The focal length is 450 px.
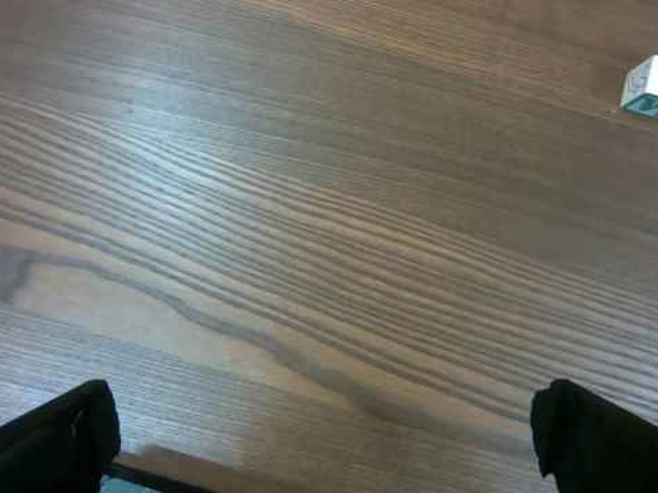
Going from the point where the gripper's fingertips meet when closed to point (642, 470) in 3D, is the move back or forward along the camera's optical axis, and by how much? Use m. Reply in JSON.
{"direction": "back", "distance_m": 0.028}

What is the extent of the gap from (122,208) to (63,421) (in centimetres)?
28.4

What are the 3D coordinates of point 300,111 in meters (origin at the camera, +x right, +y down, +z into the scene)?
(-0.022, -0.104, 0.342)

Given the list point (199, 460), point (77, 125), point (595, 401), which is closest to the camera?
point (595, 401)

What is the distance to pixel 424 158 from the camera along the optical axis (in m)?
0.339

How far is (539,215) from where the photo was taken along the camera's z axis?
33.5 centimetres

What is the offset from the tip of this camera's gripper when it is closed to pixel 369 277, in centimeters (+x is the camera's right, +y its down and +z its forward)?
(3.0, -1.1, 23.4)

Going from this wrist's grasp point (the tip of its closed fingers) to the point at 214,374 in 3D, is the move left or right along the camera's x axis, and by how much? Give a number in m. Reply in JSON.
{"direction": "left", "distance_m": 0.083}

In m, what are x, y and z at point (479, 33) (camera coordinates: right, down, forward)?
(0.118, -0.168, 0.348)

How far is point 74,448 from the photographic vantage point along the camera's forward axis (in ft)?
0.267

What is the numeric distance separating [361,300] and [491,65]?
0.689 ft

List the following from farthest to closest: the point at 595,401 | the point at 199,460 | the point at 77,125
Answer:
the point at 77,125, the point at 199,460, the point at 595,401

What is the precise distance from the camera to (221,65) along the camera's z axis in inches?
13.59

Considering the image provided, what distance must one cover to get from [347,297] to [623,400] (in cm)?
21.5

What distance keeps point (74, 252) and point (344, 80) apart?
0.795 feet

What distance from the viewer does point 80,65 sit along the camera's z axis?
0.345 m

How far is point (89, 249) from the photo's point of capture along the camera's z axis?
1.086 ft

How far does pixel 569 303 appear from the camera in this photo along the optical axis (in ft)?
1.076

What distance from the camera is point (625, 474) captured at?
7.2cm

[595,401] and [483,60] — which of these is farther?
[483,60]

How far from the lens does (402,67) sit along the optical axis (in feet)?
1.133

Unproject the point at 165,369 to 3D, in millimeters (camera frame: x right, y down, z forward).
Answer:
(-119, 89, 323)

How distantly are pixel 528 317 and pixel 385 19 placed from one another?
25.4 centimetres

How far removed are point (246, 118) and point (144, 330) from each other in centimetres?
17.6

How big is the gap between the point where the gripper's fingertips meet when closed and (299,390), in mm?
238

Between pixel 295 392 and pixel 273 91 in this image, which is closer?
pixel 295 392

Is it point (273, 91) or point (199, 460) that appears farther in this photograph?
point (273, 91)
